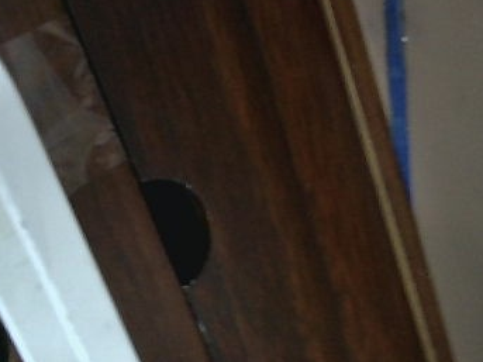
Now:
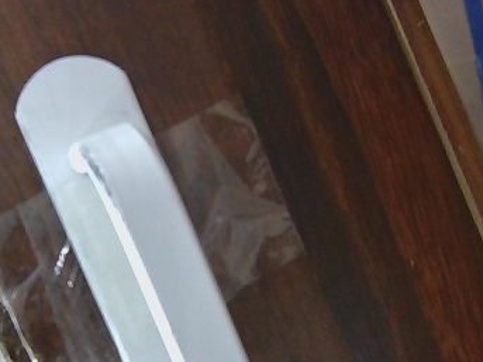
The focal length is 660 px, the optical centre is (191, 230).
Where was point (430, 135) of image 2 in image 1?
[328, 50]
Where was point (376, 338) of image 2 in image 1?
[272, 266]
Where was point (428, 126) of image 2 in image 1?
[327, 39]
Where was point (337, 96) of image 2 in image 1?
out of view
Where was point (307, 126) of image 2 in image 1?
[210, 27]
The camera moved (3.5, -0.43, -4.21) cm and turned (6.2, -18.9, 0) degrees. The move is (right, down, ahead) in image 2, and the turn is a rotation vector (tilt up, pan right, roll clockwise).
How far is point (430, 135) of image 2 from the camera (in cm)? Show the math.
Match in image 1: (328, 50)
Lens distortion: small
With the camera's turn undone = (328, 50) rotated by (-6.2, 18.9, 0) degrees = (575, 107)
Parallax in x = 575 - 430 = 145 px
Pixels from centre = 575 - 191 = 384 px
Depth = (focal length × move right - pixels from centre × move ahead) / parallax = (660 × 3.5 - 384 × (-4.21)) / 145 = (2310 - (-1616.64)) / 145 = 3926.64 / 145 = 27.1 cm
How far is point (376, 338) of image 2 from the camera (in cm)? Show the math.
Match in image 1: (272, 266)
Lens distortion: small
With the camera's turn undone = (272, 266) rotated by (-6.2, 18.9, 0) degrees = (514, 347)
Parallax in x = 514 - 376 = 138 px
Pixels from centre = 514 - 191 = 323 px
Depth = (focal length × move right - pixels from centre × move ahead) / parallax = (660 × 3.5 - 323 × (-4.21)) / 138 = (2310 - (-1359.83)) / 138 = 3669.83 / 138 = 26.6 cm
